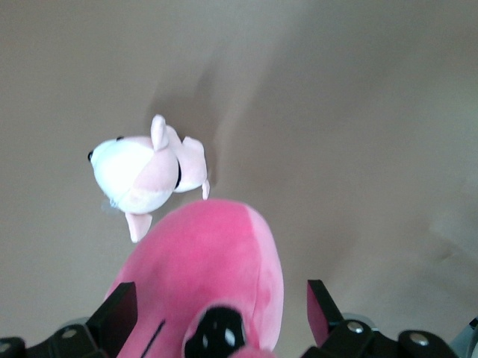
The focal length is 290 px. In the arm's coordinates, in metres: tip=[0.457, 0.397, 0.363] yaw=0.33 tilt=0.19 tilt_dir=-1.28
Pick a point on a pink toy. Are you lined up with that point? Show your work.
Pink toy: at (205, 271)
Going straight down, the gripper lands at: (224, 255)
Gap right in the image ≈ -0.012 m
Gap up in the image ≈ -0.007 m
Image right, in the arm's axes = (cos(yaw), sin(yaw)) = (cos(0.33), sin(0.33)) = (0.946, 0.324)
Image up, in the arm's axes = (-sin(yaw), cos(yaw)) = (-0.324, 0.946)
Move = gap right × image right + gap up × image up = -0.012 × (0.946, 0.324) + (-0.007) × (-0.324, 0.946) = (-0.009, -0.011) m
Target = tip + move = (0.457, 0.397) + (-0.009, -0.011) = (0.448, 0.386) m
Length of the move = √((-0.009)² + (-0.011)²) = 0.014 m
Lined up (within 0.02 m)? 0.014 < 0.02, so yes
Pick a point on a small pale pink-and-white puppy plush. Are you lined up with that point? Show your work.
Small pale pink-and-white puppy plush: at (138, 171)
Going straight down, the gripper lands at: (224, 255)
Gap right in the image ≈ -0.113 m
Gap up in the image ≈ 0.012 m
Image right, in the arm's axes = (cos(yaw), sin(yaw)) = (cos(0.33), sin(0.33)) = (0.946, 0.324)
Image up, in the arm's axes = (-sin(yaw), cos(yaw)) = (-0.324, 0.946)
Move = gap right × image right + gap up × image up = -0.113 × (0.946, 0.324) + 0.012 × (-0.324, 0.946) = (-0.111, -0.025) m
Target = tip + move = (0.457, 0.397) + (-0.111, -0.025) = (0.346, 0.372) m
Length of the move = √((-0.111)² + (-0.025)²) = 0.114 m
Lined up (within 0.02 m)? 0.114 ≥ 0.02, so no
